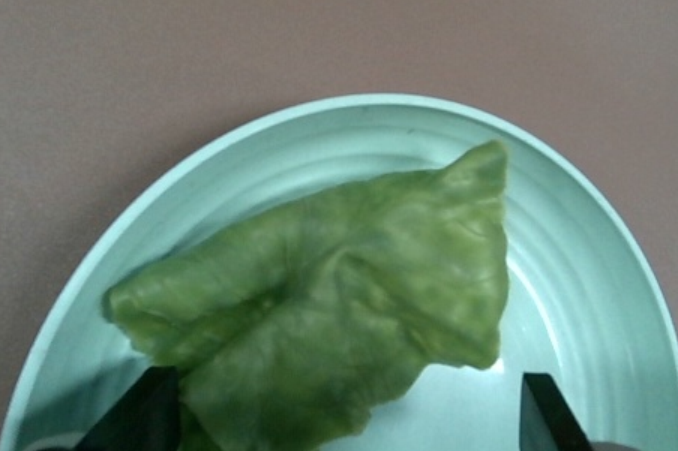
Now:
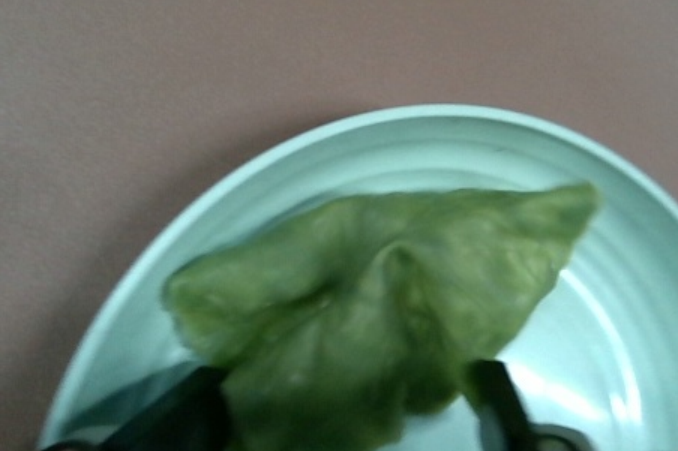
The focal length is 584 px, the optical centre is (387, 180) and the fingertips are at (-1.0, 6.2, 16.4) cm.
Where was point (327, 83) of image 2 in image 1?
[268, 74]
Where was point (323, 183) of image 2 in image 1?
[246, 181]
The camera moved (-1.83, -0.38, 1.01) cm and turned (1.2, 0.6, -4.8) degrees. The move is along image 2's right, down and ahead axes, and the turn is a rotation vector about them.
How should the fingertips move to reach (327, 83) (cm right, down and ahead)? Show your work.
Same point in image 1: (268, 74)
Lens distortion: small
Without the rotation = (268, 74) rotated by (-1.2, -0.6, 4.8) degrees = (271, 77)
Parallax in x = 271 − 327 = -56 px
Pixels from centre = 271 − 387 = -116 px
Depth = (focal length × move right − pixels from centre × move ahead) / parallax = (584 × (-1.83) − (-116) × 1.01) / (-56) = (-1068.72 − (-117.16)) / (-56) = -951.56 / (-56) = 17.0 cm
Right of the camera = (x − centre x) × depth / focal length = (327 − 387) × 17.0 / 584 = -1.7 cm
Down from the camera = (y − centre y) × depth / focal length = (83 − 180) × 17.0 / 584 = -2.8 cm
From the fingertips = (right, down, depth) − fingertips = (-1.7, -2.8, 17.0) − (-1.0, 6.2, 16.4) = (-0.7, -9.0, 0.6) cm
Is that point where the fingertips would close? no
